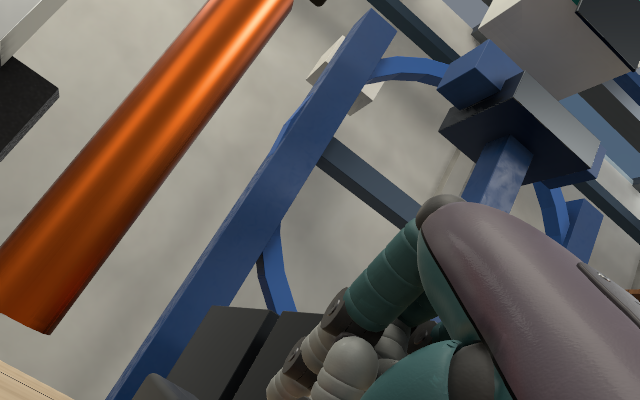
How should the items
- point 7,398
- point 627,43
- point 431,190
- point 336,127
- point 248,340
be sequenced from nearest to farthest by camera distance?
point 7,398 → point 248,340 → point 627,43 → point 336,127 → point 431,190

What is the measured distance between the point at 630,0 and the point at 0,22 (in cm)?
126.7

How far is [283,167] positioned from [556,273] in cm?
139.6

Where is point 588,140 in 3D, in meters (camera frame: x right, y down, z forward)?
(0.519, -0.115, 0.994)

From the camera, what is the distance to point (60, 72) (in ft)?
7.911

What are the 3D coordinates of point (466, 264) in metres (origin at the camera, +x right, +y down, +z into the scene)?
(0.031, 0.014, 0.110)

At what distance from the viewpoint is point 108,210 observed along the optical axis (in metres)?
0.117

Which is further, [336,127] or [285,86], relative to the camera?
[285,86]

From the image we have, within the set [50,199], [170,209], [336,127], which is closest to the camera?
[50,199]

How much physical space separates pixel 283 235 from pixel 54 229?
8.663ft

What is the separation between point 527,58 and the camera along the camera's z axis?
4.019ft

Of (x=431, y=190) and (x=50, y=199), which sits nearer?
(x=50, y=199)

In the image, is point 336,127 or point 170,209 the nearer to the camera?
point 336,127

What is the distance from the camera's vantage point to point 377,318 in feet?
0.504

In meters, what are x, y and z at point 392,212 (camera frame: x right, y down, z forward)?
(0.232, 0.040, 1.649)

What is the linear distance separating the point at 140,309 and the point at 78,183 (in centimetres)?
245.4

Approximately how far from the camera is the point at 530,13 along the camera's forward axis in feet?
3.676

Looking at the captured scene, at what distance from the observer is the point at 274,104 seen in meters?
2.848

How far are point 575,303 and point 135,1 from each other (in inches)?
114.17

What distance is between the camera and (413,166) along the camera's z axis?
3.174 metres

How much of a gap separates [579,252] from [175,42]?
2076 mm

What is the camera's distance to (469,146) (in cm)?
111.2

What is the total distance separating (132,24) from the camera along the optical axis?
2.591 m
